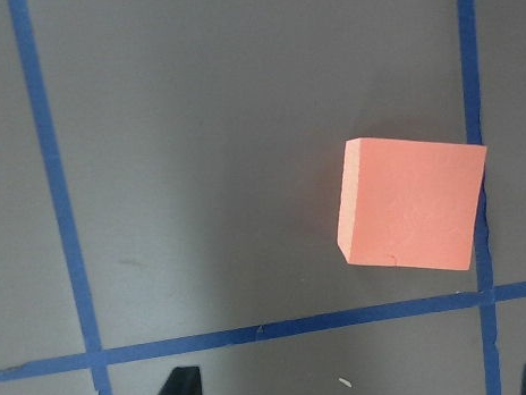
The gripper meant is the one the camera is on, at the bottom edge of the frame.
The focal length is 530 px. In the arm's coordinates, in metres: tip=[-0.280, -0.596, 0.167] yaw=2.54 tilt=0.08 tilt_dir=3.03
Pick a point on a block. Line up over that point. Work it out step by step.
Block: at (409, 193)
Spot straight below the gripper: (329, 269)
Offset right in the picture: about 0.036 m
Offset up in the picture: about 0.049 m
Picture right, in the arm's axes = (cos(yaw), sin(yaw)) = (cos(2.54), sin(2.54)) = (-0.824, 0.566)
Picture up, in the arm's axes = (-sin(yaw), cos(yaw)) = (-0.566, -0.824)
Move = offset right * picture right + offset up * picture up = 0.036 * (-0.824, 0.566) + 0.049 * (-0.566, -0.824) = (-0.057, -0.020) m
New position = tip + move = (-0.280, -0.596) + (-0.057, -0.020) = (-0.337, -0.616) m
Length of the move = sqrt((-0.057)^2 + (-0.020)^2) = 0.060 m
Lined up before moving (within 0.02 m)? 0.060 >= 0.02, so no
